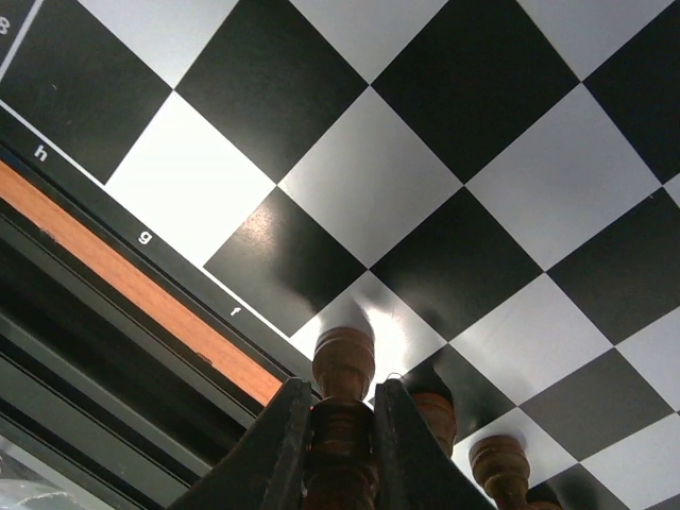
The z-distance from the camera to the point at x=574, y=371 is 4.6 inches.
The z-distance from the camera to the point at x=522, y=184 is 3.8 inches.
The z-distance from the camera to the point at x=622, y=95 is 3.5 inches.
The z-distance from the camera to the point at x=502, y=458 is 4.8 inches.
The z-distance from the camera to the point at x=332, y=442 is 2.5 inches.
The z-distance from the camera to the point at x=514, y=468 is 4.8 inches.
